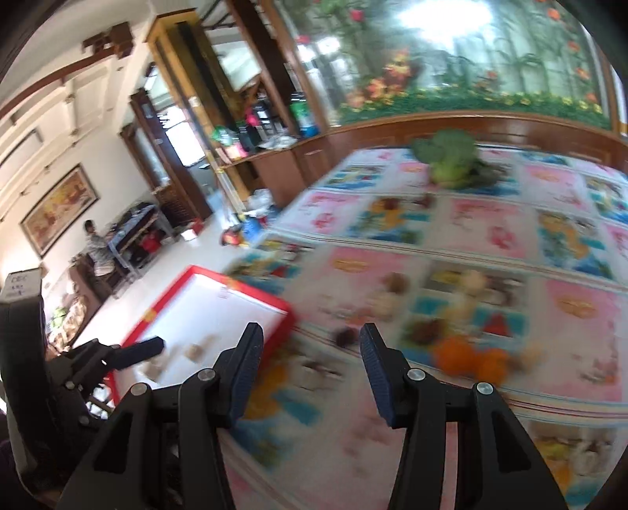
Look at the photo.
Estimate the camera's range to the point at x=139, y=183.
143.2 in.
Assess if the point at x=353, y=315 is at a larger distance from the camera than the point at x=416, y=188. (yes/no)
No.
Compute the depth of the point at x=296, y=421 in camera coordinates.
7.0 in.
